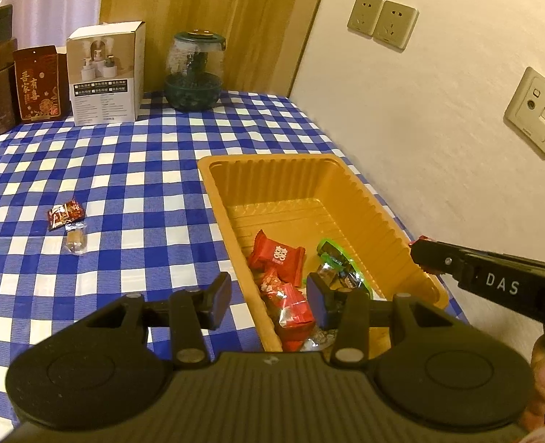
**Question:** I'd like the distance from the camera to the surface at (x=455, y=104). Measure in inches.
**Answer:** approximately 11.9 inches

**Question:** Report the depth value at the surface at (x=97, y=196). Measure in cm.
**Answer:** approximately 31.3 centimeters

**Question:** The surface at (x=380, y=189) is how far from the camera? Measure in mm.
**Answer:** approximately 472 millimeters

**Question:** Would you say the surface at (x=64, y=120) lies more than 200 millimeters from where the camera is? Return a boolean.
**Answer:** true

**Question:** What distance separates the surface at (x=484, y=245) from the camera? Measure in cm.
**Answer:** approximately 29.4 centimeters

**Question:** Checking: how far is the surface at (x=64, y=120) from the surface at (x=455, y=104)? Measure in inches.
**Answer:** approximately 27.9 inches

